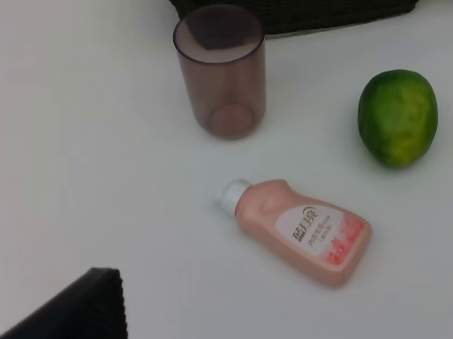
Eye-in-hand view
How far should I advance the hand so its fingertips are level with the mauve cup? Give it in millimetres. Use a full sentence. To be level with the mauve cup, the gripper must still advance 332 mm.
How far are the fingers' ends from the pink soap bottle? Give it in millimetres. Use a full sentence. From the end effector fingertips to the pink soap bottle it is 254 mm.
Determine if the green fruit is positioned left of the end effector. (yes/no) No
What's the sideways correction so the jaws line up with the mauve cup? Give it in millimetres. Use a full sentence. Measured left/right from the fingertips, the mauve cup sits 52 mm left.
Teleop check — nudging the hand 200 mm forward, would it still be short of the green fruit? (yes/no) Yes
